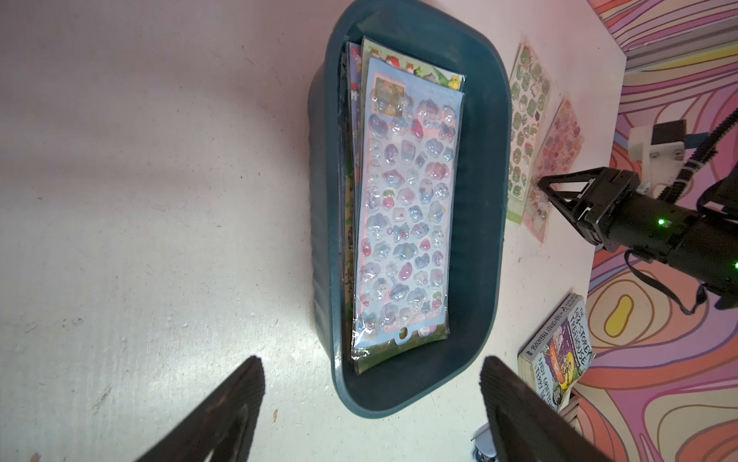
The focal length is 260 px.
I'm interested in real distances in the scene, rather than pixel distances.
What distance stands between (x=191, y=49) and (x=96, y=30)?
0.125 ft

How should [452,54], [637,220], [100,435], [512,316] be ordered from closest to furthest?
[100,435] → [452,54] → [637,220] → [512,316]

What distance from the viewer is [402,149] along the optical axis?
0.192m

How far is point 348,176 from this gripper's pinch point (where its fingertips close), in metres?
0.118

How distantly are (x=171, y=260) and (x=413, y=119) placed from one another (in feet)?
0.597

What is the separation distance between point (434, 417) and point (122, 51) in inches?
15.95

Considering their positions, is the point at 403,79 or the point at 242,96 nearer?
the point at 242,96

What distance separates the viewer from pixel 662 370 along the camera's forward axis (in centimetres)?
50.3

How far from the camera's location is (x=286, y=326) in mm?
196

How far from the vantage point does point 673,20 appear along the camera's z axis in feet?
1.489

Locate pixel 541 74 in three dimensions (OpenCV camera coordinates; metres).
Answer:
(0.231, -0.192, 0.347)

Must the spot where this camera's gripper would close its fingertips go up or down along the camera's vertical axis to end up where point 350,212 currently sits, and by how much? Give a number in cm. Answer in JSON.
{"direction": "up", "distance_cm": 6.0}

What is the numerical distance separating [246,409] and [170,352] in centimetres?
11.1

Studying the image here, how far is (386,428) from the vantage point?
0.882ft

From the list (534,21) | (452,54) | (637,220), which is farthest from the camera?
(534,21)

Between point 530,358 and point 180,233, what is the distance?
1.563 ft

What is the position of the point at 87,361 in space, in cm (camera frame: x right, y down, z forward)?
(-15.1, 6.7, 13.7)

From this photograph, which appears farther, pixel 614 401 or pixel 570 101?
pixel 614 401

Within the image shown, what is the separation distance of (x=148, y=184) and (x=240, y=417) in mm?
127

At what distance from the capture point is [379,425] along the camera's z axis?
0.262 meters

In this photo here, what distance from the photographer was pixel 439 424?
319mm

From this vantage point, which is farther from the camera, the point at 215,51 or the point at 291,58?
the point at 291,58

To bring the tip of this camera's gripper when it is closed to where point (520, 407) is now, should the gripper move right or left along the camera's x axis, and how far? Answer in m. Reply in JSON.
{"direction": "right", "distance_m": 0.042}

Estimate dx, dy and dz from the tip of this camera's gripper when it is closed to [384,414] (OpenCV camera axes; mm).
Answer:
(10, 66, 76)

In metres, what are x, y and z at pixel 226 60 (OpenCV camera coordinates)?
(-0.086, -0.093, 0.153)

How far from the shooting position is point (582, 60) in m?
0.408

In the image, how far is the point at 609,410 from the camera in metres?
0.571
